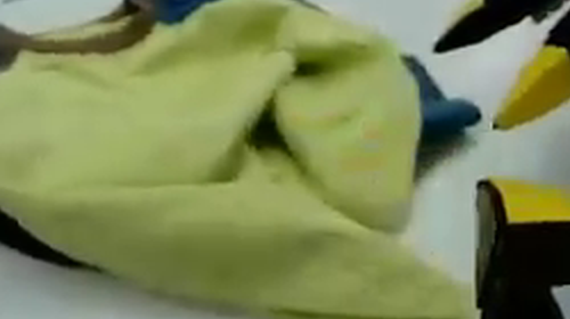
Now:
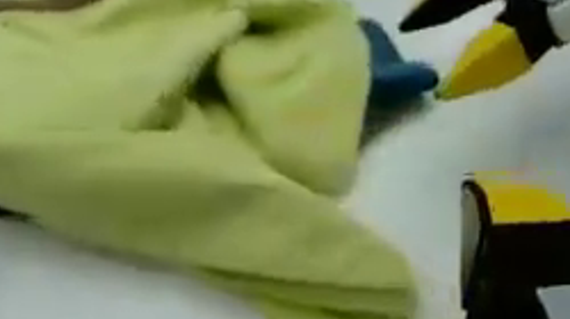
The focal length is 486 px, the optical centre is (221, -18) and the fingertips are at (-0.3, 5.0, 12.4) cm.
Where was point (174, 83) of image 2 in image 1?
[237, 131]
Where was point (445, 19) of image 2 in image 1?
[476, 40]
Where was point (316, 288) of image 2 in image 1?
out of view
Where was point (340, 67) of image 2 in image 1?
[393, 109]
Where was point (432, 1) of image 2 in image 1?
[463, 22]
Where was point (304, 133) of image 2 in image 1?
[362, 176]
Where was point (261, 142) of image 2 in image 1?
[322, 186]
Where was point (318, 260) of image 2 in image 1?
[388, 298]
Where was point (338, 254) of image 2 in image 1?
[407, 291]
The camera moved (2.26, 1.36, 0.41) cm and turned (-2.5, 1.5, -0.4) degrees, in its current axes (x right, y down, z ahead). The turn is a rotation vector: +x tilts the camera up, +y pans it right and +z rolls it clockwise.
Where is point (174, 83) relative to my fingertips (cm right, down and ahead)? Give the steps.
In image 1: (237, 131)
Lens distortion: small
Corrected for the turn = (237, 131) rotated by (2.5, -1.5, 0.4) degrees = (223, 108)
Shift in x = 223 - 174 = 49 px
Pixels from centre = 223 - 221 = 2 px
Depth = (focal length * move right - pixels from centre * move ahead) / shift = (486 * 2.26 - 2 * 0.41) / 49 = (1098.36 - 0.82) / 49 = 1097.54 / 49 = 22.4 cm
Right of the camera = (x - centre x) * depth / focal length = (174 - 221) * 22.4 / 486 = -2.2 cm
Down from the camera = (y - centre y) * depth / focal length = (83 - (-18)) * 22.4 / 486 = 4.7 cm
From the fingertips = (right, down, depth) - fingertips = (-2.2, 4.7, 22.4) - (-0.3, 5.0, 12.4) = (-1.9, -0.3, 10.0) cm
Between the fingers? no
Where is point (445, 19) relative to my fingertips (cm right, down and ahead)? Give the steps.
In image 1: (476, 40)
Lens distortion: too large to triangulate
Estimated depth ~ 27.9 cm
Right of the camera ~ 14.0 cm
Down from the camera ~ 2.3 cm
From the fingertips = (right, down, depth) - fingertips = (14.0, 2.3, 27.9) - (-0.3, 5.0, 12.4) = (14.3, -2.7, 15.5) cm
Between the fingers? no
